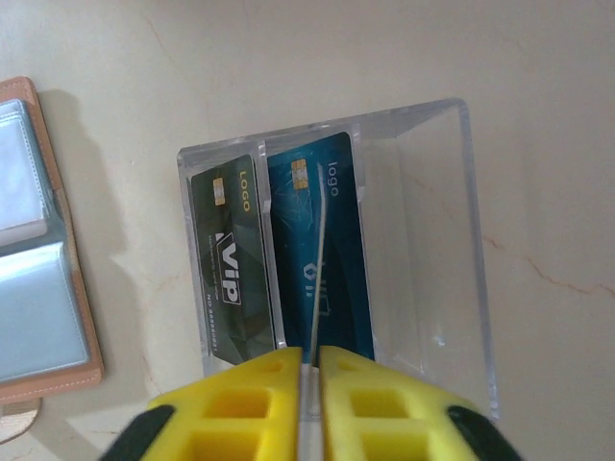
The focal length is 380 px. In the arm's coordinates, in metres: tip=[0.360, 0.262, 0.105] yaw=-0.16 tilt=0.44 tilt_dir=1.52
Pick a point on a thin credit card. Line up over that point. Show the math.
Thin credit card: at (311, 276)
Spot straight below the gripper: (316, 318)
Error right in the image ≈ -0.003 m
Error up in the image ≈ 0.016 m
Image right, in the arm's axes = (cos(yaw), sin(yaw)) = (cos(-0.16), sin(-0.16)) = (0.987, -0.159)
Image up, in the arm's axes = (-sin(yaw), cos(yaw)) = (0.159, 0.987)
Move = error right × image right + error up × image up = -0.003 × (0.987, -0.159) + 0.016 × (0.159, 0.987) = (0.000, 0.016) m
Goal = tip + move = (0.360, 0.262) + (0.000, 0.016) = (0.360, 0.278) m
Length of the move = √(0.000² + 0.016²) = 0.016 m
Lined up to begin with (within 0.02 m)? 0.016 < 0.02, so yes
